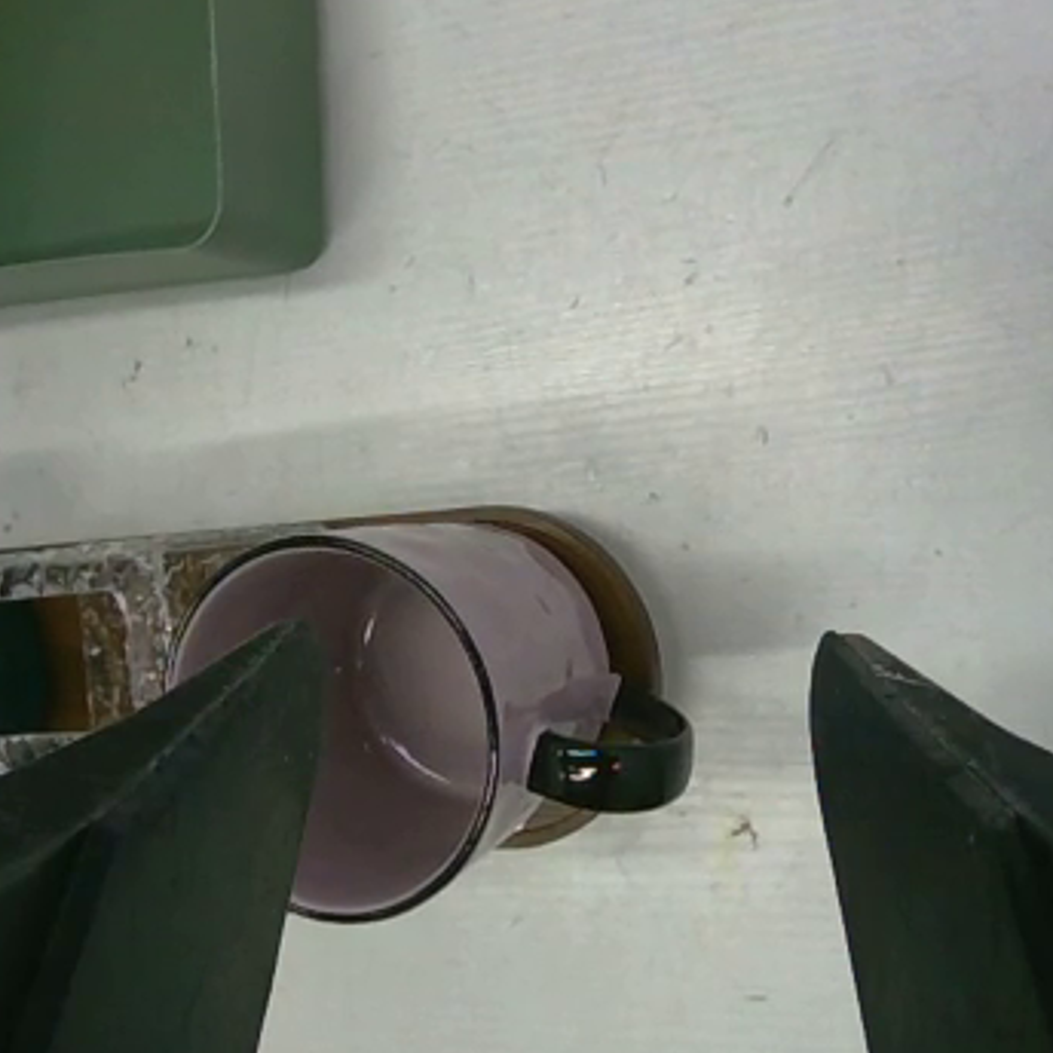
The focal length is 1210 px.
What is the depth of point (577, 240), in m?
0.37
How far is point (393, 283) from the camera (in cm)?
39.1
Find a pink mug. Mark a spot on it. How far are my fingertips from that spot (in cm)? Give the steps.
Where the fingertips would meet: at (560, 653), depth: about 14.9 cm
Pink mug: at (439, 726), depth: about 35.9 cm
Ahead = object depth - fingertip depth = 35.9 - 14.9 = 21.0 cm
Right of the fingertips: about -4.0 cm
Down from the fingertips: about 4.8 cm
Total distance = sqrt(ahead^2 + right^2 + down^2) = sqrt(21.0^2 + (-4.0)^2 + 4.8^2) = 21.9 cm
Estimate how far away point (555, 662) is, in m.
0.28
